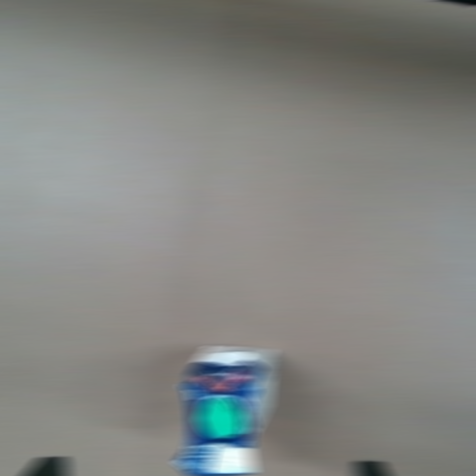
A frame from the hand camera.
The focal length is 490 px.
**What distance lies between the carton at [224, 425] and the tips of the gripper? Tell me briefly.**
Distance from the claw tips to the carton at [224, 425] is estimated at 23.1 centimetres.

